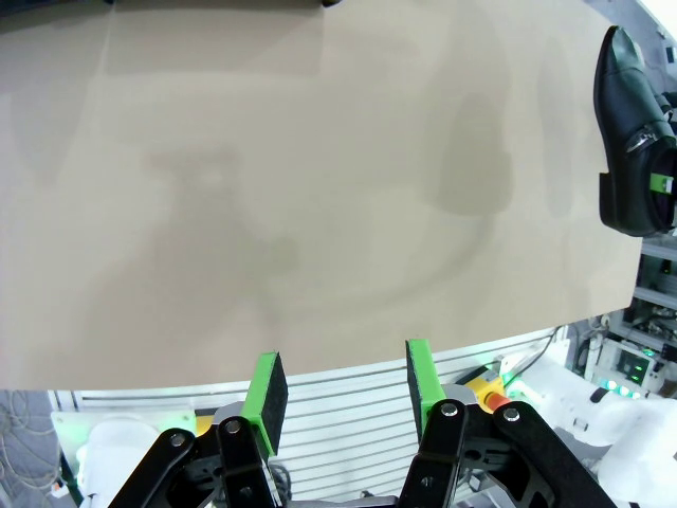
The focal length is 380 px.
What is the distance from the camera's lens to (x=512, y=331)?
54.0 cm

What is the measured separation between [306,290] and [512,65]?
0.412 meters

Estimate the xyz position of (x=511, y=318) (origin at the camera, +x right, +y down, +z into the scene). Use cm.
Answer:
(25.6, 8.6, 53.2)

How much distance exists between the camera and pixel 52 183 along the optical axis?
292 millimetres

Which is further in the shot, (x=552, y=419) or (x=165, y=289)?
(x=552, y=419)

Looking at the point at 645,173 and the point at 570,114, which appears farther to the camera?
the point at 570,114

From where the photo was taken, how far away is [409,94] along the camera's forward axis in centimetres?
40.5

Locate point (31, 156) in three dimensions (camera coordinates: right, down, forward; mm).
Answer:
(-300, -101, 277)

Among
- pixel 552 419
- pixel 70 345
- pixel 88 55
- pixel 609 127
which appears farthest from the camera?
pixel 552 419

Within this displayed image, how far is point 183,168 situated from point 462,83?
1.117 ft

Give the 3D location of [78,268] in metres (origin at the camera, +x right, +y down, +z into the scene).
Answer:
(-0.257, 0.008, 0.317)

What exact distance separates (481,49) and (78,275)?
1.775ft

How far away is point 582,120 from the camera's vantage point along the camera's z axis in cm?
52.0

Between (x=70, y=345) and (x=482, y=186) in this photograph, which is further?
(x=482, y=186)

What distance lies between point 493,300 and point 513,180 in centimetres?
16.9

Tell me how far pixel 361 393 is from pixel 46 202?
1.774 ft

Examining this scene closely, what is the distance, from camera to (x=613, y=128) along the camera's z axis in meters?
0.358

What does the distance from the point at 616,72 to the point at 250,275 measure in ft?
1.628

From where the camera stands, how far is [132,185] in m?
0.324

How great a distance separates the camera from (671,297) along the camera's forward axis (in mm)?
1670

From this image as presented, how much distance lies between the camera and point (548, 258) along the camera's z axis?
0.540 m

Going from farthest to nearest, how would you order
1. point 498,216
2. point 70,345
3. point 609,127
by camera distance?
1. point 498,216
2. point 609,127
3. point 70,345

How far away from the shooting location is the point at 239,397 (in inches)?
21.53
